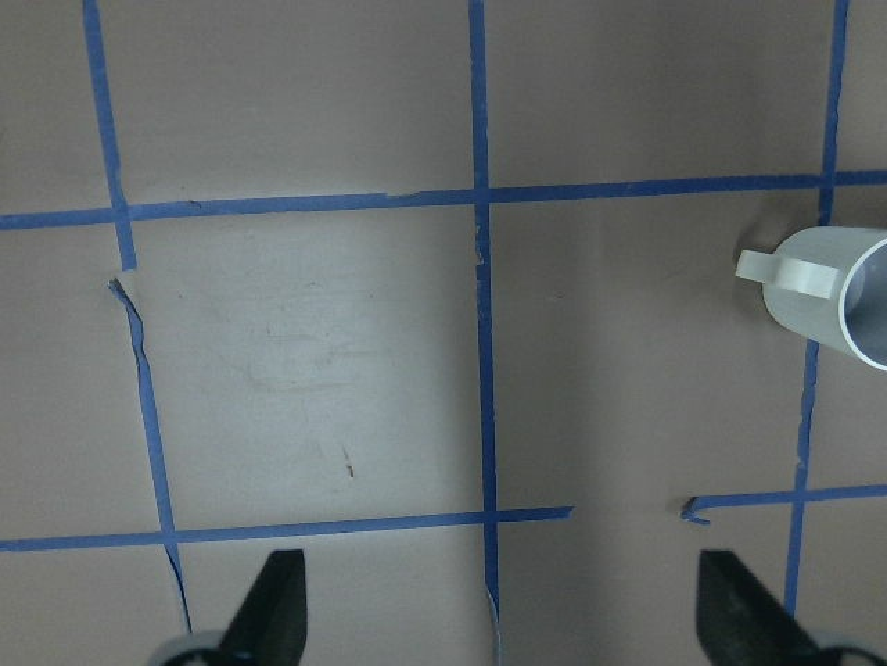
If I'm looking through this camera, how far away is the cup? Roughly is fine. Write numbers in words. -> Three hundred seventy-three millimetres.
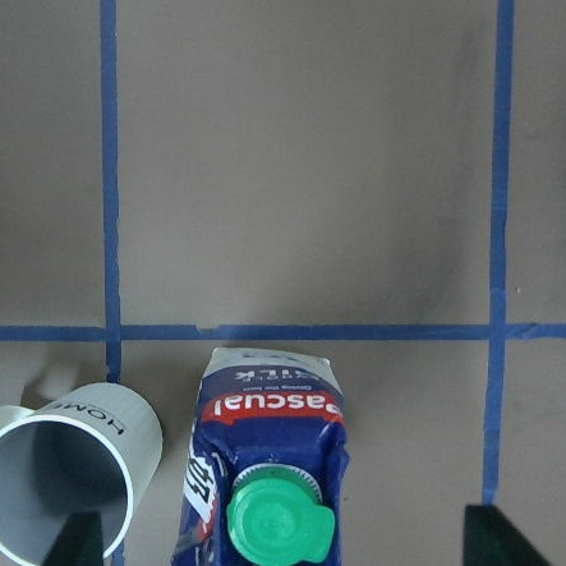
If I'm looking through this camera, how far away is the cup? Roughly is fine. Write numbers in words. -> Three hundred ninety millimetres.
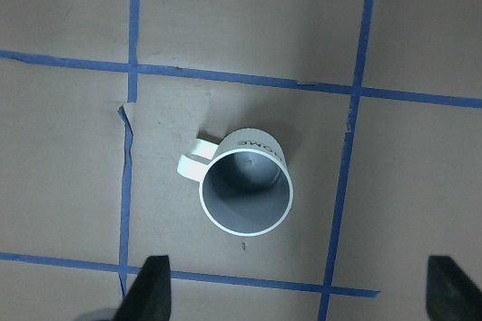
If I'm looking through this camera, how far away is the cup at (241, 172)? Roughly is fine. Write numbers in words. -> Four hundred seventy-three millimetres.
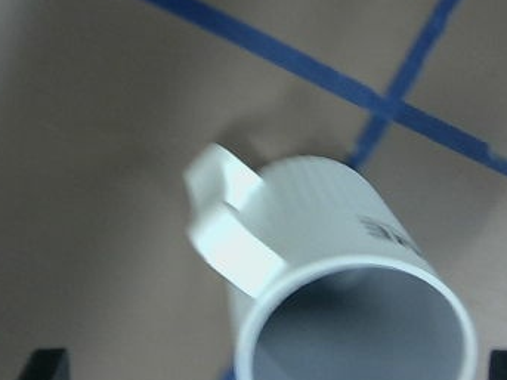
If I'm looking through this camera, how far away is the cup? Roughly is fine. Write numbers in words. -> Three hundred eight millimetres.
